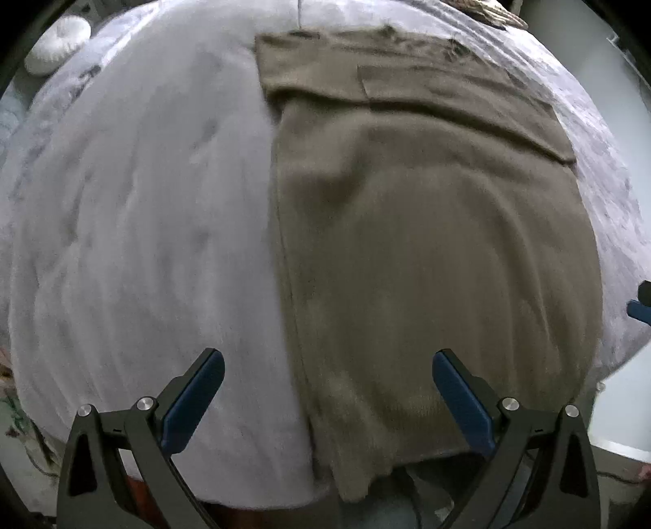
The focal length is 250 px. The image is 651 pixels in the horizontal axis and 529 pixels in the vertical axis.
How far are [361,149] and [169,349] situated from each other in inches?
8.95

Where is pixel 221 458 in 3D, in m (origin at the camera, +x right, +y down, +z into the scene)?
(-0.077, 0.133, 0.137)

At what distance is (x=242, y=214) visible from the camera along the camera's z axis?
175 mm

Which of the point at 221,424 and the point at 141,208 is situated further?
the point at 141,208

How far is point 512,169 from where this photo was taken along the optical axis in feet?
0.661

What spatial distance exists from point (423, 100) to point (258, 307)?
273 mm

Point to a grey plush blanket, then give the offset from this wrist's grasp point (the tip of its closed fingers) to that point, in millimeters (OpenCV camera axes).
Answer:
[143,224], offset (-163, -81, 46)

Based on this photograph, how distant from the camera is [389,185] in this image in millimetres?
195

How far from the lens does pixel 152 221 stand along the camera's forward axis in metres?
0.176

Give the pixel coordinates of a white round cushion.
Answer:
(57, 45)

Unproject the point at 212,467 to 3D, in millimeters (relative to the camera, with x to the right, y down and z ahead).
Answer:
(-87, 145, 135)

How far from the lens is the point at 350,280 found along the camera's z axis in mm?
182

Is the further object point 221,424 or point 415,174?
point 415,174

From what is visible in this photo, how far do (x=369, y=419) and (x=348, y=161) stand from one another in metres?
0.204

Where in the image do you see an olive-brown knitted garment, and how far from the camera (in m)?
(427, 244), 0.184 m

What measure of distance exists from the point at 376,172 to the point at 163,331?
0.704ft

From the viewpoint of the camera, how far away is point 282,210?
0.178m

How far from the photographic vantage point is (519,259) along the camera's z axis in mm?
174

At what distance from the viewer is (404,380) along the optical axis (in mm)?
175
